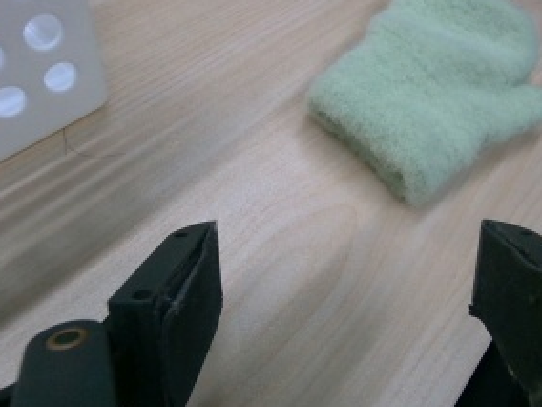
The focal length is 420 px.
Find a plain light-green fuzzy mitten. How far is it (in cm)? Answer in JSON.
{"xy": [424, 96], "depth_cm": 15.5}
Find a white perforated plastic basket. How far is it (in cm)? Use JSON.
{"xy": [8, 81], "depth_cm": 10.4}
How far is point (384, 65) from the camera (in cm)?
15.8
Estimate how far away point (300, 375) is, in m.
0.115
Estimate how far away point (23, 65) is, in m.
0.104
